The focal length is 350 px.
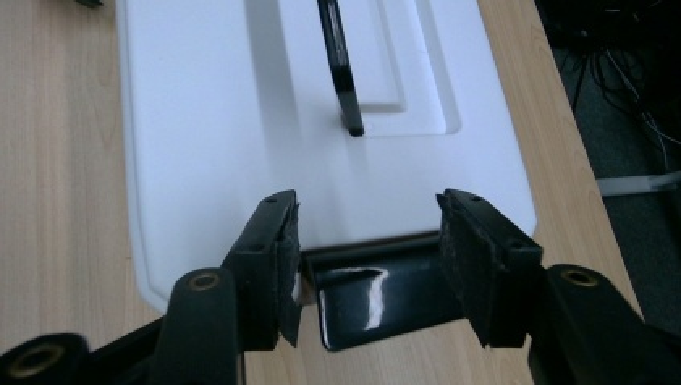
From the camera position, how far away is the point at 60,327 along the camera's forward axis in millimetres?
222

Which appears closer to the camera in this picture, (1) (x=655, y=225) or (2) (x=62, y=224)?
(2) (x=62, y=224)

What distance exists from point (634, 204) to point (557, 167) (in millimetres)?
1317

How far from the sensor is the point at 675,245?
1.37 m

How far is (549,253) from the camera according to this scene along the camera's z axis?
0.36 meters

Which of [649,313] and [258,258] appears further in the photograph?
[649,313]

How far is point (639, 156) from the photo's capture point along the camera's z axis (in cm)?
142.9

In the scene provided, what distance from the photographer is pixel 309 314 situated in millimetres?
269

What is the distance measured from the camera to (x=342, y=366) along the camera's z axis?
268 millimetres

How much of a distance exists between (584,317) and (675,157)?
1951mm

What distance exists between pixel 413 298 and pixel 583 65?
172.2 cm

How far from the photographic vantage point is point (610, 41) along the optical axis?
143.6 centimetres

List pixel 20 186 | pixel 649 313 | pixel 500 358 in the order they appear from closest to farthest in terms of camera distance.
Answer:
pixel 20 186 → pixel 500 358 → pixel 649 313

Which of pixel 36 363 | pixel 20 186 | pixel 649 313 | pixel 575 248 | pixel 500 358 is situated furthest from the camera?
pixel 649 313

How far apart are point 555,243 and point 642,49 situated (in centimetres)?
177.4

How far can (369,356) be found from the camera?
0.907 feet

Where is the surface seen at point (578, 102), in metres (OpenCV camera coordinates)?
(0.947, -0.357, 1.389)

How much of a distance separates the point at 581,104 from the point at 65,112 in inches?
65.11

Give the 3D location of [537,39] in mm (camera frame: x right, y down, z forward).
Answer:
(243, -188, 429)

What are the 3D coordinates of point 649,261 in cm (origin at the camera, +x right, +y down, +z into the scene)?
(115.5, 25.8, 130.4)

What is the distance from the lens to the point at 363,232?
0.542ft

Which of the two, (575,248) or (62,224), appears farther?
(575,248)
